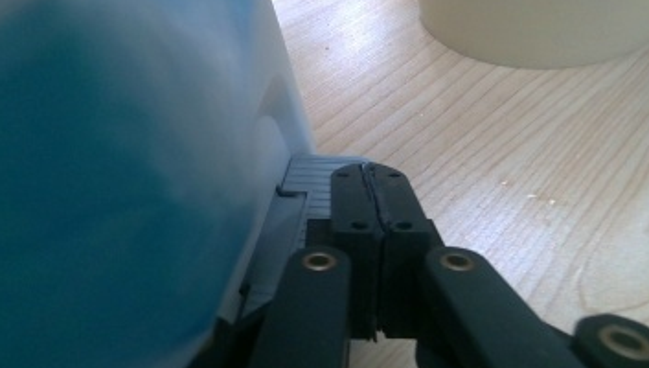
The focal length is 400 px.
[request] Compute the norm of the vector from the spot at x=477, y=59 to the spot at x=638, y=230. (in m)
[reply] Approximately 0.108 m.
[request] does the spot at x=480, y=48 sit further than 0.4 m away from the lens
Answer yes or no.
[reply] no
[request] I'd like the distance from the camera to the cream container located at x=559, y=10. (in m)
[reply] Roughly 0.167 m from the viewpoint.
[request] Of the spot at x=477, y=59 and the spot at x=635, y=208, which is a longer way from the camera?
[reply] The farther one is the spot at x=477, y=59.
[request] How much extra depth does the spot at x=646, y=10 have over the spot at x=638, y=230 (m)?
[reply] About 0.029 m.
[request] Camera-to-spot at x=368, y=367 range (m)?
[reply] I'd estimate 0.135 m.
